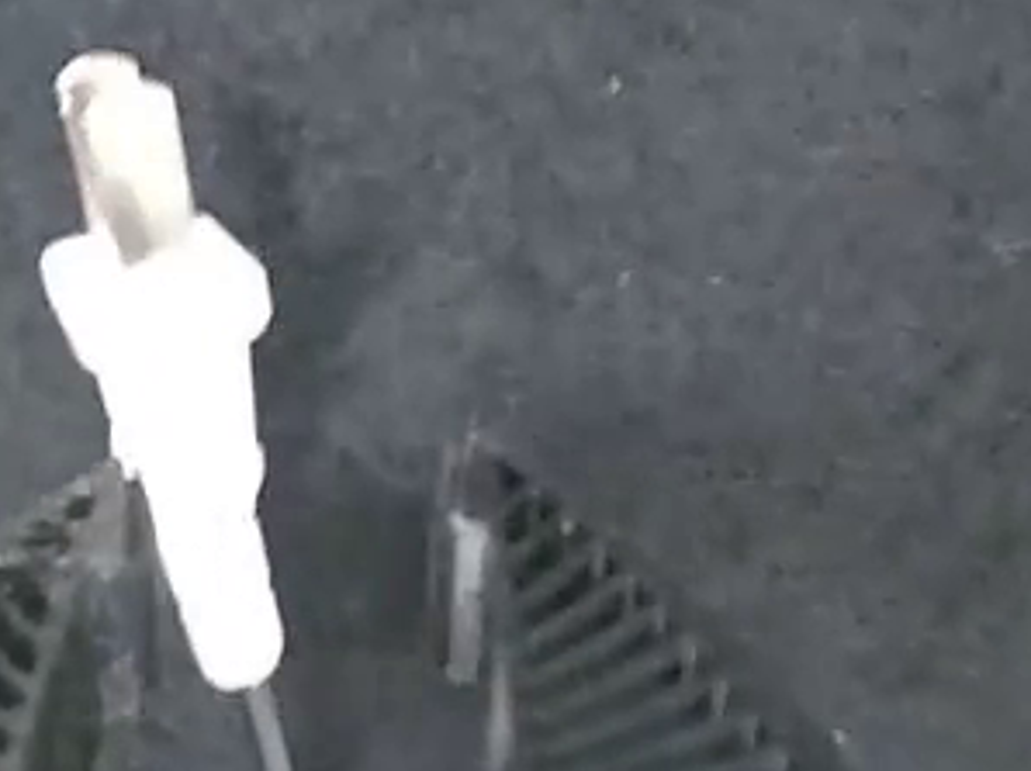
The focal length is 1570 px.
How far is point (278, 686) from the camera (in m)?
0.15
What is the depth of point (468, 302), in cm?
13.7
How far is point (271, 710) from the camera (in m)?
0.15
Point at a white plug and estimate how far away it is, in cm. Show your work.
Location: (157, 333)
Endpoints: (103, 399), (263, 333)
Apparent size = √((263 - 103)² + (399 - 333)²) = 173 px
Actual size ≈ 1.3 cm
Depth = focal length × actual size / apparent size = 1570 × 1.3 / 173 = 11.8 cm
